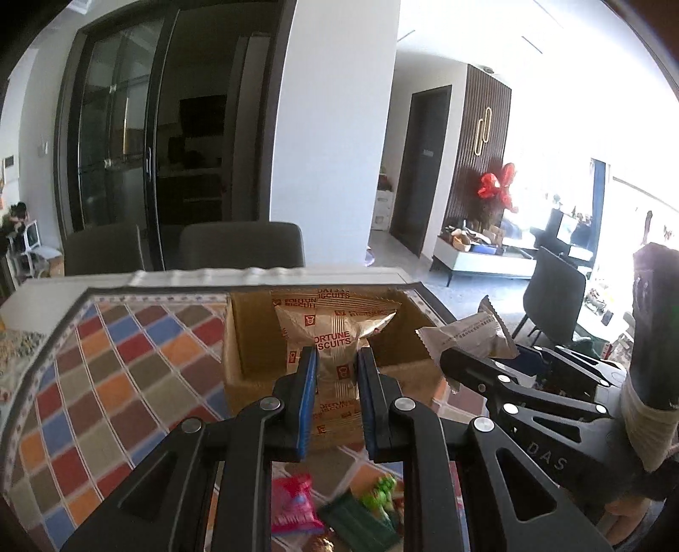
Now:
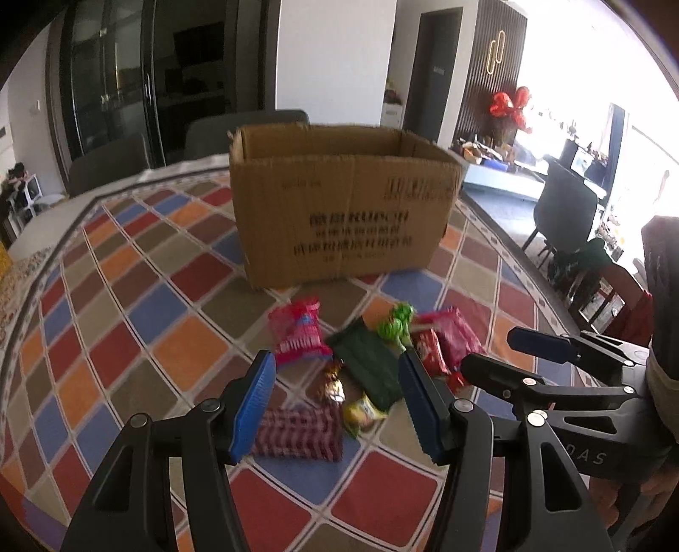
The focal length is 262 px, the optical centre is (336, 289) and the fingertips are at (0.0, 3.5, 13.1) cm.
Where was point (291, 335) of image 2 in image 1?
[287, 511]
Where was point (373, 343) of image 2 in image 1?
[359, 513]
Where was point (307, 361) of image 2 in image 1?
[302, 532]
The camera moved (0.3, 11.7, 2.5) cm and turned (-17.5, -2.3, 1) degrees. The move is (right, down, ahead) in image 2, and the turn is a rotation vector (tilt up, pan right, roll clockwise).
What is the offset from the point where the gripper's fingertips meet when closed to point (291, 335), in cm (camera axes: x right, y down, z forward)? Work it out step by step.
In image 1: (287, 511)
Lens distortion: too large to triangulate
Depth by eye ≈ 22.2 cm
Right of the camera = (x - centre x) * depth / focal length = (291 - 336) * 22.2 / 262 = -3.8 cm
Down from the camera = (y - centre y) * depth / focal length = (335 - 289) * 22.2 / 262 = 3.9 cm
From the fingertips = (right, down, depth) - fingertips = (-3.8, 3.9, 22.2) - (0.0, 3.5, 13.1) = (-3.8, 0.4, 9.1) cm
Between the fingers? no
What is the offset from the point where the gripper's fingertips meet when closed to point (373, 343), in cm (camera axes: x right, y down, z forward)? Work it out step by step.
In image 1: (359, 513)
Lens distortion: too large to triangulate
Depth by eye ≈ 24.0 cm
Right of the camera ≈ 3.4 cm
Down from the camera ≈ 5.1 cm
From the fingertips = (right, down, depth) - fingertips = (3.4, 5.1, 24.0) - (0.0, 3.5, 13.1) = (3.4, 1.6, 10.9) cm
Between the fingers? no
